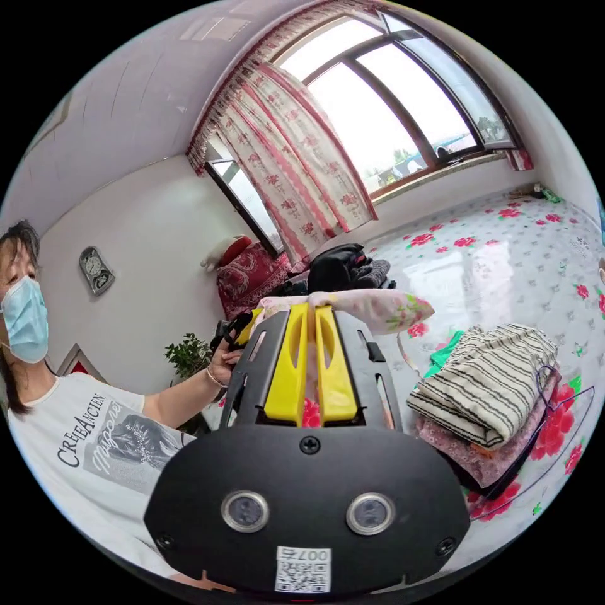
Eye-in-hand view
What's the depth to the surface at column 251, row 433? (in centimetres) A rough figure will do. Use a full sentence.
From where the picture was taken, the surface at column 251, row 433 is about 5 cm away.
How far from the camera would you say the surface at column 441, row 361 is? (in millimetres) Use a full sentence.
The surface at column 441, row 361 has a depth from the camera of 417 mm.
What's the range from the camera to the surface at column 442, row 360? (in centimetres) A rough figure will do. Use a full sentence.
The surface at column 442, row 360 sits 42 cm from the camera.
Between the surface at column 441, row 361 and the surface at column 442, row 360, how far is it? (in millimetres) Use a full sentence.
The distance separating the surface at column 442, row 360 and the surface at column 441, row 361 is roughly 3 mm.
